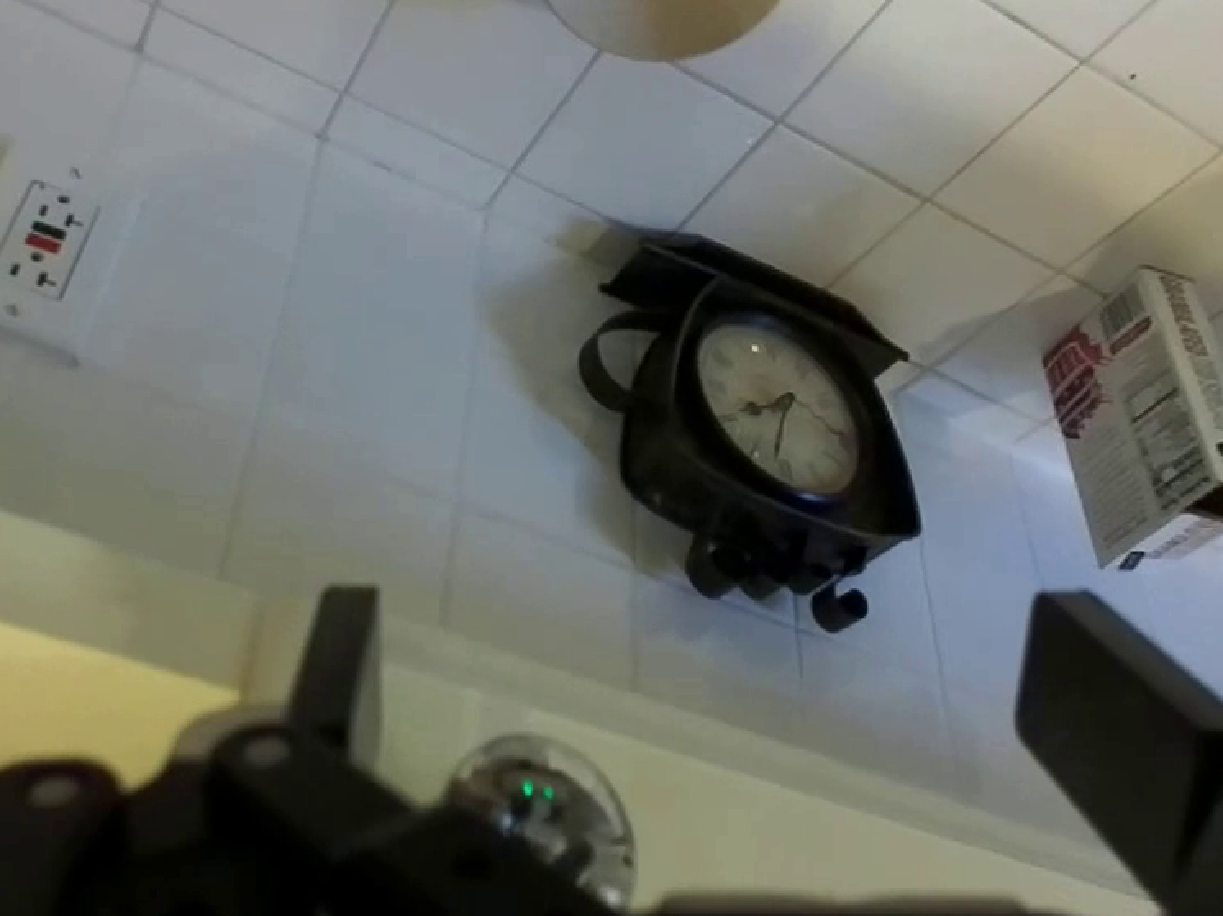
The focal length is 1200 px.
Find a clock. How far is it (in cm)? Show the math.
Location: (761, 446)
Edges: (579, 362), (916, 508)
Size in the image = sqrt((916 - 579)**2 + (508 - 362)**2) = 367 px
True size ~ 21.7 cm
Depth = focal length * true size / size in the image = 1200 * 21.7 / 367 = 71.0 cm
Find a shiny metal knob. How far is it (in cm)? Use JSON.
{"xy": [520, 798], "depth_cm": 17.2}
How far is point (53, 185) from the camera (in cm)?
59.3
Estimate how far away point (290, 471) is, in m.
0.576
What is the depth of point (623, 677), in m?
0.607
